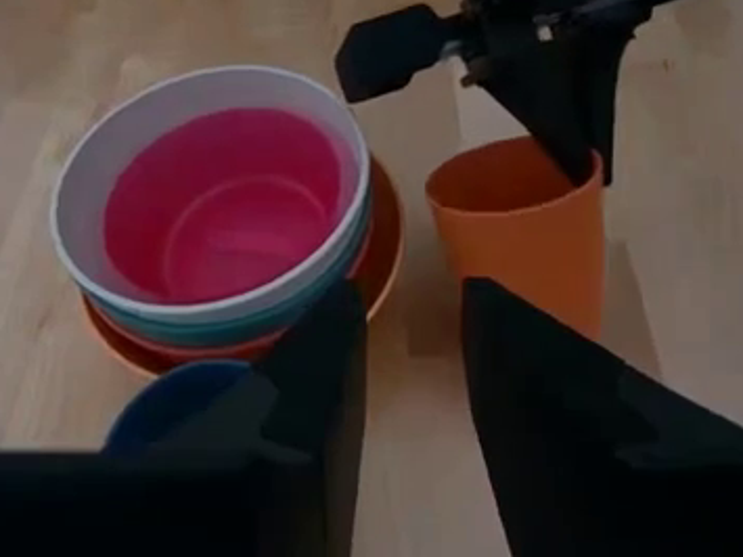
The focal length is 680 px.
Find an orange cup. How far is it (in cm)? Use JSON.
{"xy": [520, 225], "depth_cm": 27.9}
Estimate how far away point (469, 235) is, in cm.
28.9
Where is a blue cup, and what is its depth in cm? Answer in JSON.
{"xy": [185, 390], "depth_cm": 27.3}
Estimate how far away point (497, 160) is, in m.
0.322
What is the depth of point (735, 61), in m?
0.482
